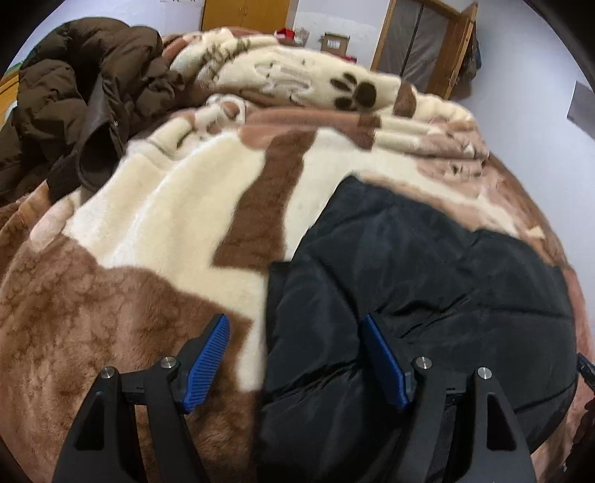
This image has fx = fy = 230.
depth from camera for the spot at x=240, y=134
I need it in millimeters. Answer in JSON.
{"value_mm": 343}
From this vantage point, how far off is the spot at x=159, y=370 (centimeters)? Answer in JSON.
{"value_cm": 6.4}
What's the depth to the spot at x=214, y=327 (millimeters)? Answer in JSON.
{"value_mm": 98}
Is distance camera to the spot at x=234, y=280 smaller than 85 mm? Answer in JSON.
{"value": false}
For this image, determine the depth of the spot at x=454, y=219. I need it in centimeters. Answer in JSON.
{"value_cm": 31.8}
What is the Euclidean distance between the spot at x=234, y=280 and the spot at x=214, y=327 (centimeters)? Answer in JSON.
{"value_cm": 9.9}
